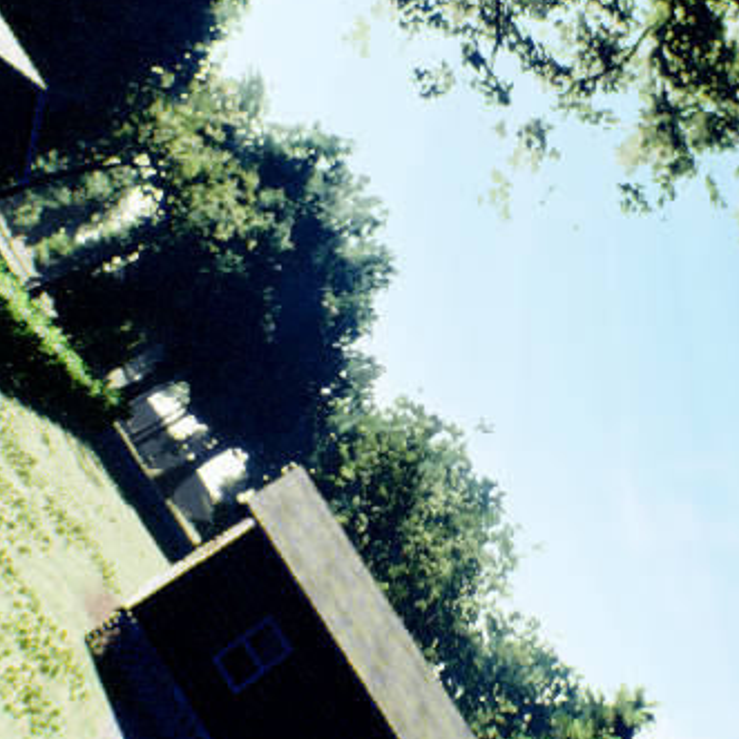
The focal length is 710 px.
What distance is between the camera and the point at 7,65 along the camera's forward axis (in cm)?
2582

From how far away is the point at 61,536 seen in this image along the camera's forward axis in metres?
21.7

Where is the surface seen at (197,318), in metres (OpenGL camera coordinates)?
(-14.27, 4.42, -63.86)

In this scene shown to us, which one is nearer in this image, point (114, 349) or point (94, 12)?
point (114, 349)

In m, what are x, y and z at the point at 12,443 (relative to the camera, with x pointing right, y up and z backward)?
(-10.62, -2.24, -23.35)

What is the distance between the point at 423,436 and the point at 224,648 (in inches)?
1668

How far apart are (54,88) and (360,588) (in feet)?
243

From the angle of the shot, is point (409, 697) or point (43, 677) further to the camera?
point (409, 697)

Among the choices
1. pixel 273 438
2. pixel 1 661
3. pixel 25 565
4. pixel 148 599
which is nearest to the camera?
pixel 1 661

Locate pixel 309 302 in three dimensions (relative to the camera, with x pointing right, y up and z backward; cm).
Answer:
(-536, 648, -7051)

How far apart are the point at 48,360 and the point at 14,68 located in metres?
12.5

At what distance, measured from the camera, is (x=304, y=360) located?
75.9 metres

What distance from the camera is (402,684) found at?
64.0ft

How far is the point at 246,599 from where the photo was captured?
17968mm

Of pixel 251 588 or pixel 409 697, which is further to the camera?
pixel 409 697

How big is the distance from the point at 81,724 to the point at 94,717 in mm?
991

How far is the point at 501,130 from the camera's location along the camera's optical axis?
1662cm

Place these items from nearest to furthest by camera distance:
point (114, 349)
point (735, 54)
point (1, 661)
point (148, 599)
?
1. point (1, 661)
2. point (735, 54)
3. point (148, 599)
4. point (114, 349)

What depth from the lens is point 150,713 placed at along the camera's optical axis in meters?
17.2

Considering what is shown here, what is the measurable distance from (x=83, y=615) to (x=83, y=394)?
1029 inches

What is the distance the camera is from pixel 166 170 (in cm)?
6118

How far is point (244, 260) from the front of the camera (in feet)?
215

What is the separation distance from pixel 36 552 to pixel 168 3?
53.7m
